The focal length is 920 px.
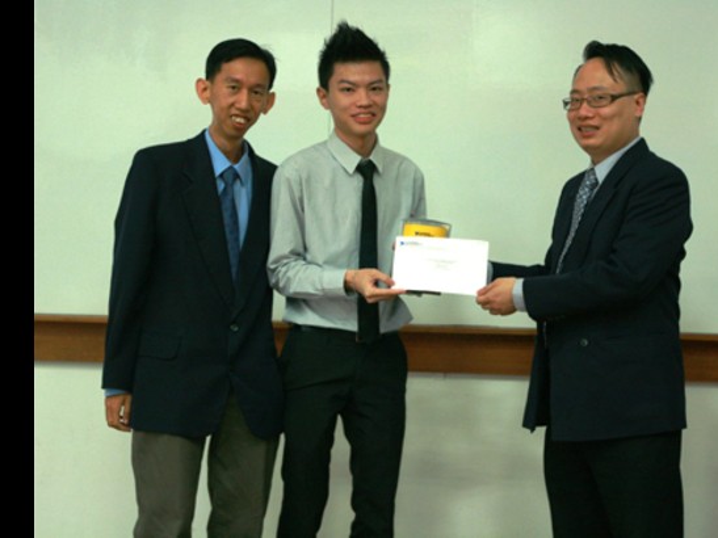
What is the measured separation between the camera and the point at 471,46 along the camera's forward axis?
3.17 metres

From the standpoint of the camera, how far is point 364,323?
7.63 feet

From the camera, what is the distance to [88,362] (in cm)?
333

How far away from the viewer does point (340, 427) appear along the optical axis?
10.5ft

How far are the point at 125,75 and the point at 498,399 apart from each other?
5.71 ft

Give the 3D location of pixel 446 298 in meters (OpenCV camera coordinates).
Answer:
(0.30, 0.10, 3.19)

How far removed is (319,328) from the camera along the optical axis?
235 cm

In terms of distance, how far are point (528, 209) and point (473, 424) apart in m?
0.77

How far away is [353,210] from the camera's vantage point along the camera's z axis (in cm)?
238

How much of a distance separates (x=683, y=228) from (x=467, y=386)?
1231 mm

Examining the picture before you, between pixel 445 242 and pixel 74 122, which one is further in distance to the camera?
pixel 74 122

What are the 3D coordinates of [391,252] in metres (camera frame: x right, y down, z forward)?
(0.09, -0.04, 2.43)

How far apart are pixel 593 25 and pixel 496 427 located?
142cm

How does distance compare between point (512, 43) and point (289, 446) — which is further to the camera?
point (512, 43)

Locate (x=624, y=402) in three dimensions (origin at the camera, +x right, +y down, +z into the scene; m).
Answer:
(0.60, 0.30, 2.07)

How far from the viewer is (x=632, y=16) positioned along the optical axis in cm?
311

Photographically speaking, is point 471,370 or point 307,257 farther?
point 471,370

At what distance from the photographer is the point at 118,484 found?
3374 mm

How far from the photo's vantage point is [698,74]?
10.1 ft

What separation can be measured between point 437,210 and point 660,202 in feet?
3.80

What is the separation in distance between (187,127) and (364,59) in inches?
43.7
